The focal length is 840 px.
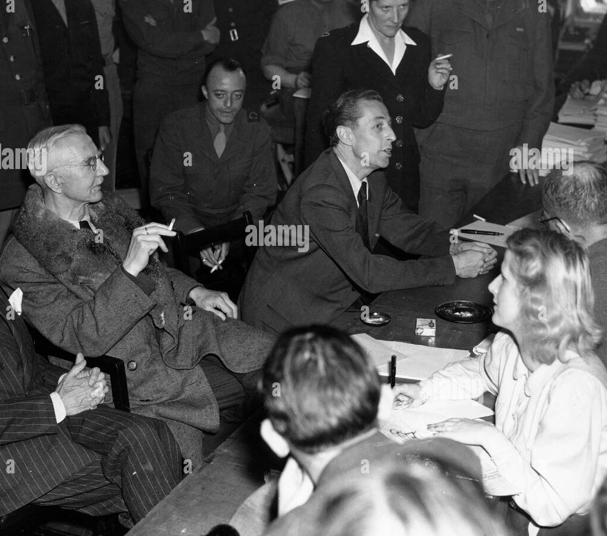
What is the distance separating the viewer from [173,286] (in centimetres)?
334

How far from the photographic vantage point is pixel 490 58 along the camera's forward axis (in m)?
4.53

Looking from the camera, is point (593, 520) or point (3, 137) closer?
point (593, 520)

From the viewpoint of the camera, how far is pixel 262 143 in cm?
454

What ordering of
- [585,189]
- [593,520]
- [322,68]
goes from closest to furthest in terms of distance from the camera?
[593,520] → [585,189] → [322,68]

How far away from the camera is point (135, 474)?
2568 mm

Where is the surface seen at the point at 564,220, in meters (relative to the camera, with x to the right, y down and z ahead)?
(0.80, -0.15, 2.62)

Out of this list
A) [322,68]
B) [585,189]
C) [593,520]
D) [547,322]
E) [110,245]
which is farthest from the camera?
[322,68]

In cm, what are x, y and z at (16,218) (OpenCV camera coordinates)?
(-99, -17, 289)

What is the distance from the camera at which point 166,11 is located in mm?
5487

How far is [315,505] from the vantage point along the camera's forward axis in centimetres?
161

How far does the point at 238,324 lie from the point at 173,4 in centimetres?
306

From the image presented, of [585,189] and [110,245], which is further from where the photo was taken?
[110,245]

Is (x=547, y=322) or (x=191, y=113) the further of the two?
(x=191, y=113)

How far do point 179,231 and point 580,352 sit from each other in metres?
2.31

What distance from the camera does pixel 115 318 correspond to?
9.06 ft

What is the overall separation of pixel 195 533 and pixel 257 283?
1.56 m

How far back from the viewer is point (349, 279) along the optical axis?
11.0 feet

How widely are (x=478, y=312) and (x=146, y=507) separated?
1.31 meters

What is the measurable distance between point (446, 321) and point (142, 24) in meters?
3.45

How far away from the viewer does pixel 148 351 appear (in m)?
2.97

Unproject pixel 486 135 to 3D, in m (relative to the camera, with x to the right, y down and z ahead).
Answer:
(1.00, -0.73, 4.64)

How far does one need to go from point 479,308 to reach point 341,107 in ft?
3.15
